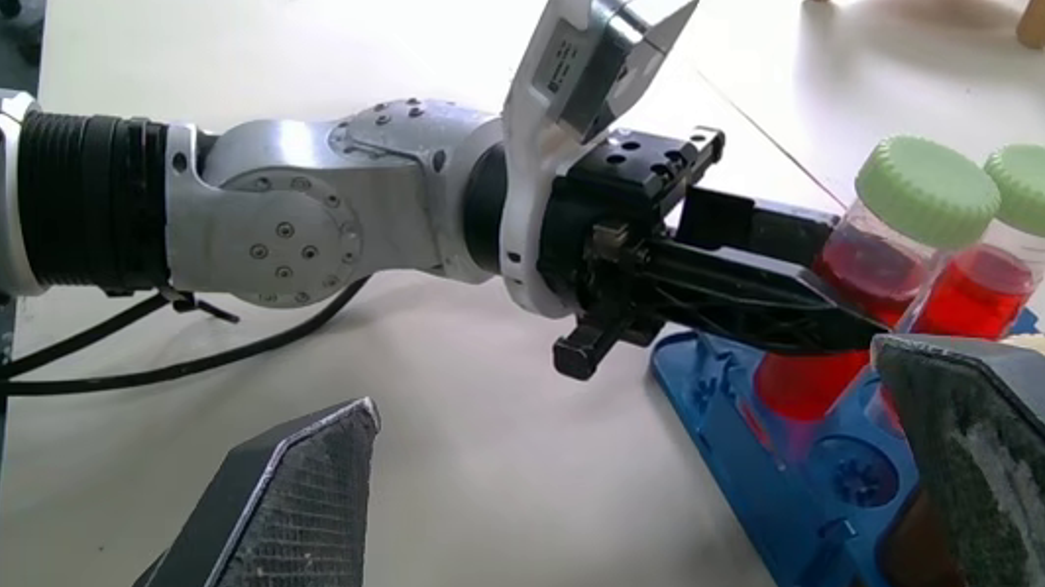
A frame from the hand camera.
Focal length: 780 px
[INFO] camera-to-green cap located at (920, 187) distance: 19.2 centimetres
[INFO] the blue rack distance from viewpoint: 23.6 centimetres
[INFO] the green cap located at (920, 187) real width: 3.3 centimetres
